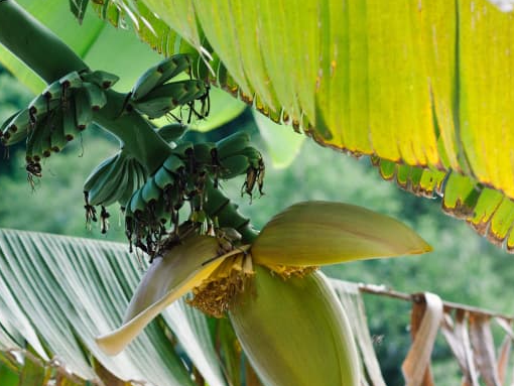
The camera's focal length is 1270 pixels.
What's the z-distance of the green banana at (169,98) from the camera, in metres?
1.41

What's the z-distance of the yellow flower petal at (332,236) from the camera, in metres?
1.32

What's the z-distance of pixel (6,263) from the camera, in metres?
1.95

